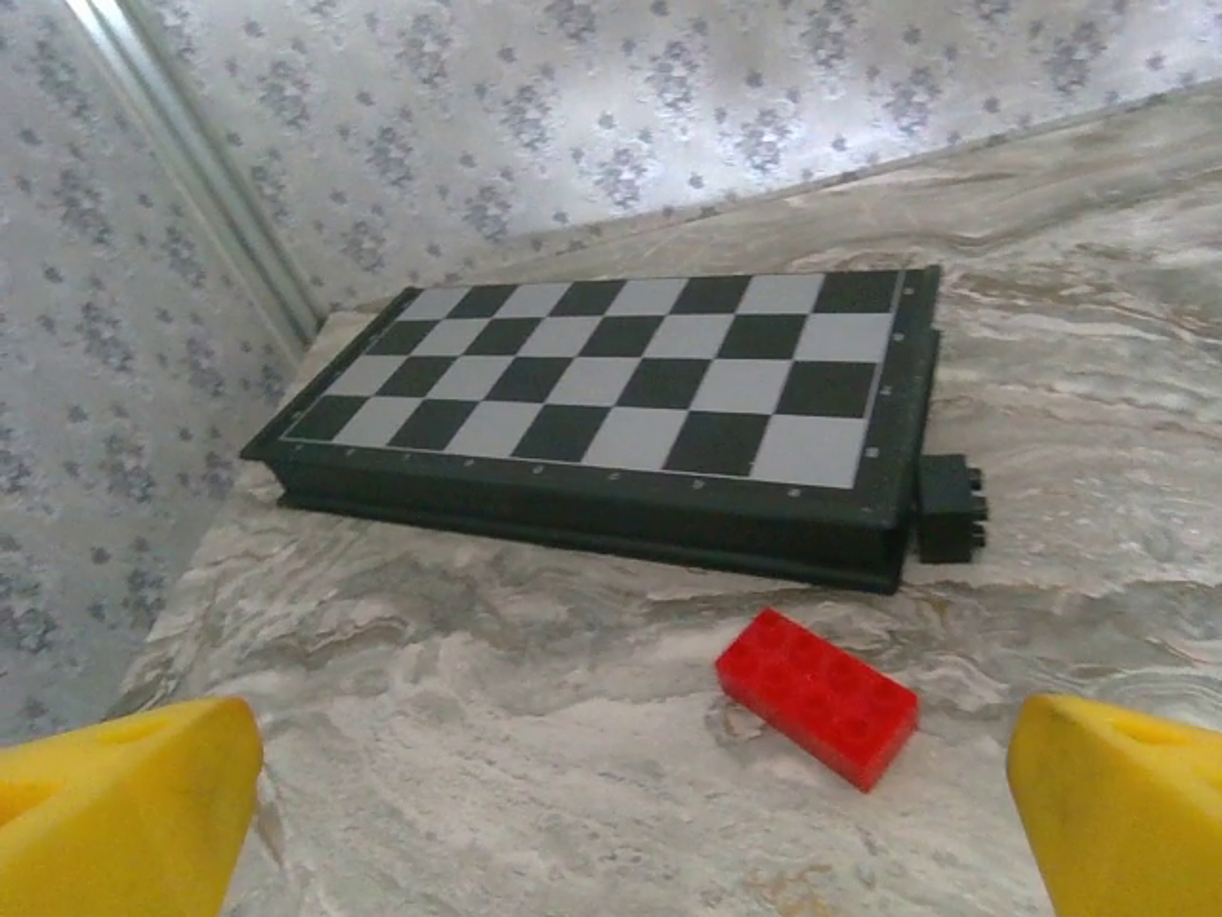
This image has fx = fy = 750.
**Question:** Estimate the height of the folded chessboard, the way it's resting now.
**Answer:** 0.042 m.

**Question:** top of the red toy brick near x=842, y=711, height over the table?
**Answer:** 0.022 m.

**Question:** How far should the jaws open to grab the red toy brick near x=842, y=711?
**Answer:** 0.035 m.

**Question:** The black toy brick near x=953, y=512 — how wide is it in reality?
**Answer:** 0.027 m.

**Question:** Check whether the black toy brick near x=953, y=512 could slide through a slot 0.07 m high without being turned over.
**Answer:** Yes.

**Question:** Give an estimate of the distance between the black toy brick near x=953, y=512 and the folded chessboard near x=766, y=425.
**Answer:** 0.084 m.

